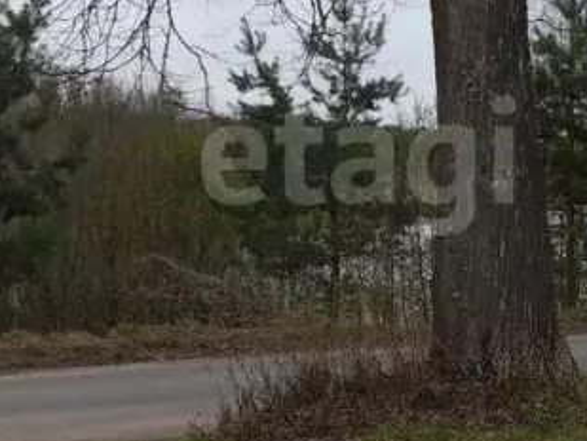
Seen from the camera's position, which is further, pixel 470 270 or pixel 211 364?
pixel 211 364

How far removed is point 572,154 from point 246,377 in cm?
2313

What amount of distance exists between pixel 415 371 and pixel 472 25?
210 centimetres

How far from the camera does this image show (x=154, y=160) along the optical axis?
1064 inches

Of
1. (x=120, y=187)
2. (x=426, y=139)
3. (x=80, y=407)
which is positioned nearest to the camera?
(x=426, y=139)

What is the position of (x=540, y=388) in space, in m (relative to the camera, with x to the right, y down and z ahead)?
(1.47, 1.00, 8.16)

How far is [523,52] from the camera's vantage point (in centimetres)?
829

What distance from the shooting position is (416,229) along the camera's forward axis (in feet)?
74.3

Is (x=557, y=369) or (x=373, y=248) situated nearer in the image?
(x=557, y=369)

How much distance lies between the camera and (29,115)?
23.7 meters

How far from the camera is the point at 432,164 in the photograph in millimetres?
8570

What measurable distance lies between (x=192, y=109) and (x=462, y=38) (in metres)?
2.36

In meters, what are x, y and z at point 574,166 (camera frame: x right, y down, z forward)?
(6.35, -1.22, 30.81)

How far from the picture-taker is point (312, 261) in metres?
25.8

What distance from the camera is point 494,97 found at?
8116 millimetres

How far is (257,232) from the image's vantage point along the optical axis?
26.5 metres

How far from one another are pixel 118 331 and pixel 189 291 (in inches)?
140

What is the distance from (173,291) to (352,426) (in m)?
16.7

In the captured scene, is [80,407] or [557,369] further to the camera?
[80,407]

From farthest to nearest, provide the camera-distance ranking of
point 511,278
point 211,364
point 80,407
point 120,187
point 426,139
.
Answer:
point 120,187, point 211,364, point 80,407, point 426,139, point 511,278

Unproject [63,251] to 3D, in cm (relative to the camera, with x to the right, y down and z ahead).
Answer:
(-428, 58, 2605)

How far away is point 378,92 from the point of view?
80.4ft

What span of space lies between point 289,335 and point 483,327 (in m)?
2.11
